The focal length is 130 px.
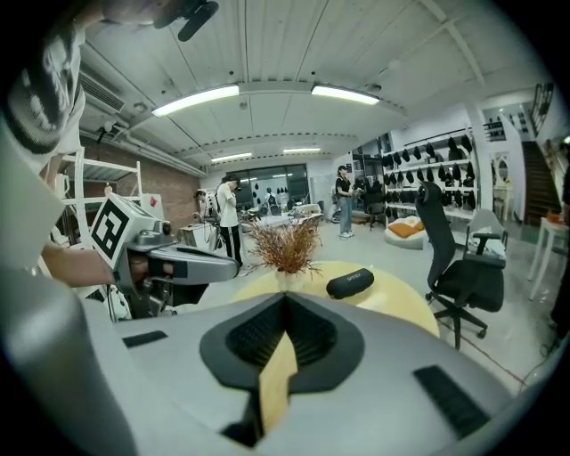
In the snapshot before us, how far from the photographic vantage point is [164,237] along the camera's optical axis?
5.75 inches

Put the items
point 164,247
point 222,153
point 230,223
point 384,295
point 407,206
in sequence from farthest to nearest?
point 222,153, point 407,206, point 230,223, point 384,295, point 164,247

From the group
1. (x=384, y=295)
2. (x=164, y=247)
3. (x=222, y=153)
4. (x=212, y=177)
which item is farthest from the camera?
(x=212, y=177)

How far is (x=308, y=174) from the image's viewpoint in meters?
4.969

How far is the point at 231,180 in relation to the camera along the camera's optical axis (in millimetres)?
1780

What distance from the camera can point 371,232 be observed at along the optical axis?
293.9 centimetres

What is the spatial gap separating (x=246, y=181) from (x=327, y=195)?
10.403 ft

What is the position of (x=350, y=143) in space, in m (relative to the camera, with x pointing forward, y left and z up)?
(3.966, -2.278, 2.821)

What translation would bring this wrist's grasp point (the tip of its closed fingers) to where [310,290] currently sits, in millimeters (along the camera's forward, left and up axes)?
(306, -91, -165)

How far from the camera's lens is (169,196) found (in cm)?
288.6

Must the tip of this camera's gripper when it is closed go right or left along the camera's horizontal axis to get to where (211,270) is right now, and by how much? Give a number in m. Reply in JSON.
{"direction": "left", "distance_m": 0.075}

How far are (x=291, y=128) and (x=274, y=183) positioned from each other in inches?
80.14

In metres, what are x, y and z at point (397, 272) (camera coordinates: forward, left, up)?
(1.401, -1.486, -0.634)

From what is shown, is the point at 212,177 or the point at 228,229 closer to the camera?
the point at 228,229

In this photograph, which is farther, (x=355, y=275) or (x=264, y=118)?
(x=264, y=118)

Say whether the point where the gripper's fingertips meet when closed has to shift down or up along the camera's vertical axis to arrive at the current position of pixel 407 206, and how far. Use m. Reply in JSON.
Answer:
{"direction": "up", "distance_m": 0.453}

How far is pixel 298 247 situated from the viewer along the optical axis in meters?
0.366

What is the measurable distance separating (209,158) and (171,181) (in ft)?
4.890

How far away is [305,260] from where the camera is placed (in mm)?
382

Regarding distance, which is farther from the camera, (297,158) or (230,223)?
(297,158)

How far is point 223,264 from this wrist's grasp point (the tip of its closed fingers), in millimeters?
74

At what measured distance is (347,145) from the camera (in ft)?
13.594

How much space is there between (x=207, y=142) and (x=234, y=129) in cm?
88.8

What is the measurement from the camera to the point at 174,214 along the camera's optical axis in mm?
3017

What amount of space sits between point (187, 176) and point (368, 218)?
20.285 feet

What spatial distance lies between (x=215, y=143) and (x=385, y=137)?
8841 mm

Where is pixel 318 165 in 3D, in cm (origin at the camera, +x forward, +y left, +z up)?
(498.4, -133.3, 237.9)
